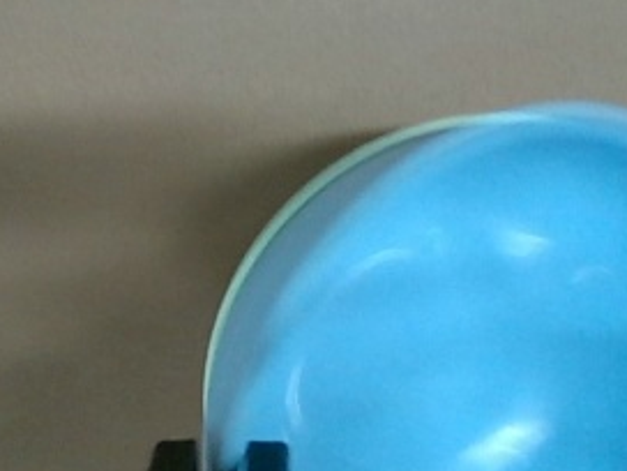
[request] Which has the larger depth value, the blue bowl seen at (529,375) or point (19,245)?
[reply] point (19,245)
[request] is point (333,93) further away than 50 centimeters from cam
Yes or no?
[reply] no
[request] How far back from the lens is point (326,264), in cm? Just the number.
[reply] 18.3
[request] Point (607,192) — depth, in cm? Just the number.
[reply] 17.6
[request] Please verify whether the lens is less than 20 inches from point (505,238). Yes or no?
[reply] yes
